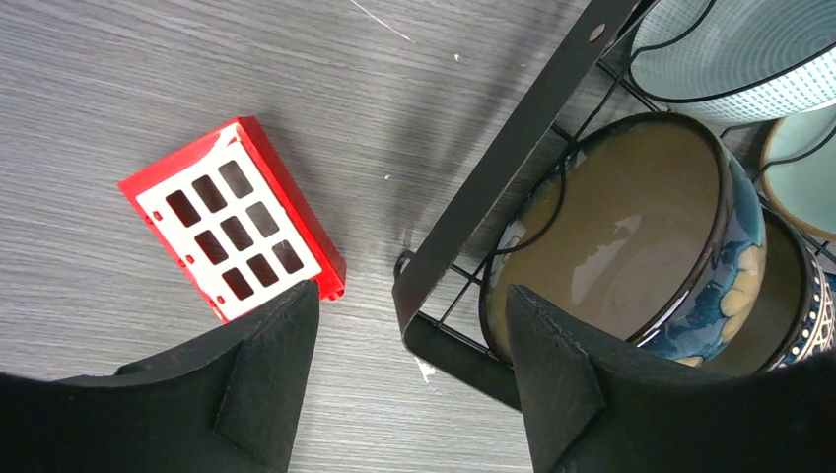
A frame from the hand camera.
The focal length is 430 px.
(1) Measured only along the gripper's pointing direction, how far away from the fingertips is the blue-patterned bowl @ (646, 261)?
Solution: 11 millimeters.
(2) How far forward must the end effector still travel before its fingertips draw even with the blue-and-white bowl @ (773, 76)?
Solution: 59 millimeters.
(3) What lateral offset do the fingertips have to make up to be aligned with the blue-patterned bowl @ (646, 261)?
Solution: Right by 87 millimeters.
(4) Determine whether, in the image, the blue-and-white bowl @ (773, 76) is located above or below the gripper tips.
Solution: Above.
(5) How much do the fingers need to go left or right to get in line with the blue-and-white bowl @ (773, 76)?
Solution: Right by 130 millimeters.
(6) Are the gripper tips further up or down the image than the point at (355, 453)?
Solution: Up.
